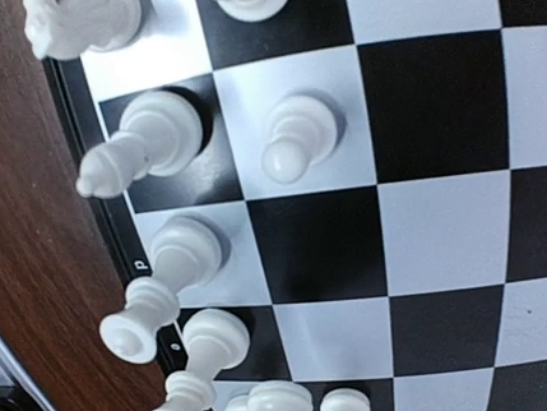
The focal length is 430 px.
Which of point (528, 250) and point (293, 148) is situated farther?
point (528, 250)

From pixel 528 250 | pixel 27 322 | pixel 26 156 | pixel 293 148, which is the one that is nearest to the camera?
pixel 293 148

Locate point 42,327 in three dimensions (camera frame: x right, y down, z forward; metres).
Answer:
(-0.103, 0.054, 0.169)

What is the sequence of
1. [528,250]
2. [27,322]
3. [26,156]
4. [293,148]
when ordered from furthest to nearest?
1. [27,322]
2. [26,156]
3. [528,250]
4. [293,148]

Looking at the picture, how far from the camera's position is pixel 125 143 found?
7.7cm

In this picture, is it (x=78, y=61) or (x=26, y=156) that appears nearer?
(x=78, y=61)

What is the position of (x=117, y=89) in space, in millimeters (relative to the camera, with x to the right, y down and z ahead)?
(-37, -28, 97)

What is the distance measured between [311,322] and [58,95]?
3.64 inches

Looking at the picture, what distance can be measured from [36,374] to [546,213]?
0.230 meters

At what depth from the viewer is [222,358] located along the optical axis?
0.370 ft

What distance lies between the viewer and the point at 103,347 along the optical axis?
16.6 centimetres

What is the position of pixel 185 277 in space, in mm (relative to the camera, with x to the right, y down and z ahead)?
(-21, 17, 100)

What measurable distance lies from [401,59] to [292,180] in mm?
35

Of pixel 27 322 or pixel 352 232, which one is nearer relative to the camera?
pixel 352 232

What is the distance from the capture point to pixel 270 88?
0.091 m

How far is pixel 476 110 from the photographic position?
0.278ft

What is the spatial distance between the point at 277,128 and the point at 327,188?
0.020m

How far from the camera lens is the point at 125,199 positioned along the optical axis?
0.111 meters

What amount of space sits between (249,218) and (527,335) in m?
0.086

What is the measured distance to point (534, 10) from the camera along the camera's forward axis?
0.073 meters

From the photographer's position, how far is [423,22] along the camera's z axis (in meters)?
0.079

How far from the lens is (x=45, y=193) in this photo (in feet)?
0.448
